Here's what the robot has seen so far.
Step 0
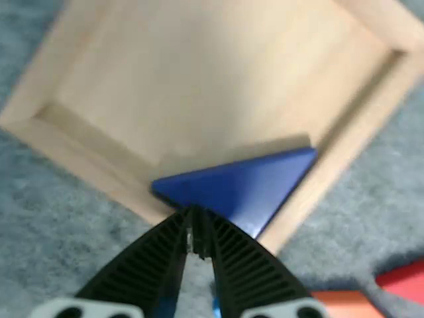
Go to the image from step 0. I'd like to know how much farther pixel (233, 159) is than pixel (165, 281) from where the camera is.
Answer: About 4.0 centimetres
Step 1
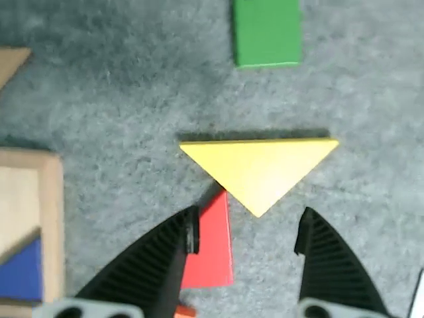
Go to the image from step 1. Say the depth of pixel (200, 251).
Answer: About 19.5 centimetres
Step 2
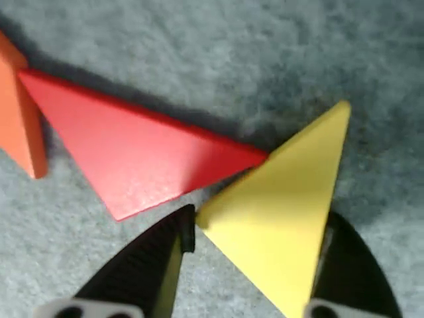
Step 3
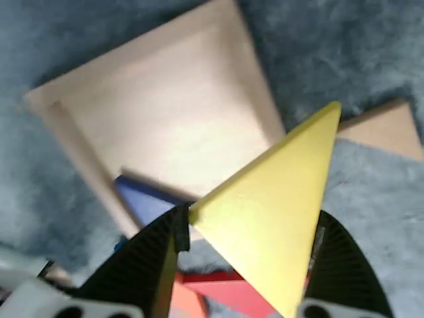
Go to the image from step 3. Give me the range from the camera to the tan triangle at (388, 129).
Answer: About 14.0 centimetres
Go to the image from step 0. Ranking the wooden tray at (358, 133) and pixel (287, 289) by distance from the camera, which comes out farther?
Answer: The wooden tray at (358, 133)
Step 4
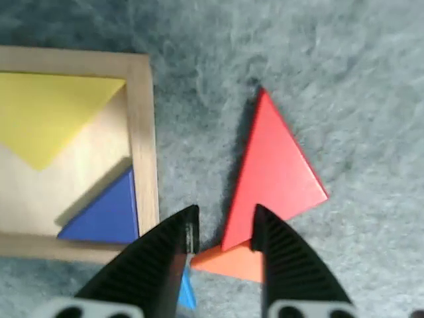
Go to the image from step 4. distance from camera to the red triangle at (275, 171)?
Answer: About 15.1 centimetres
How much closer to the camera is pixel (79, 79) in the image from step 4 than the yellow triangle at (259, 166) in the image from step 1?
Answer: 4.8 centimetres
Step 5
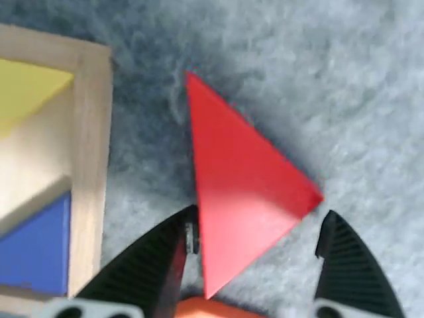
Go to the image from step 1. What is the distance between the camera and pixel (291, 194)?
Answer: About 19.8 centimetres
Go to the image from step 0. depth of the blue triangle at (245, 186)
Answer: About 11.9 centimetres
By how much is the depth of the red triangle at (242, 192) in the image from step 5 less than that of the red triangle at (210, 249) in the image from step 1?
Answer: 8.9 centimetres
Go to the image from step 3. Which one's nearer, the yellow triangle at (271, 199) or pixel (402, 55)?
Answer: The yellow triangle at (271, 199)
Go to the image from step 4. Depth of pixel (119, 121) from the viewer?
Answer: About 14.9 centimetres
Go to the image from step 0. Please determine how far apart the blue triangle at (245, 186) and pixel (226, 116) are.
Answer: About 2.9 centimetres
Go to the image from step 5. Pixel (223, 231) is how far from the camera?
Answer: About 10.9 centimetres
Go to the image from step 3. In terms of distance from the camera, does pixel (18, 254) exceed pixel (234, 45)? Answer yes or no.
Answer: Yes
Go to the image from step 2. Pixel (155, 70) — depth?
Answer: About 10.9 centimetres
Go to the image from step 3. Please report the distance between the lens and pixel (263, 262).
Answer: About 11.9 centimetres
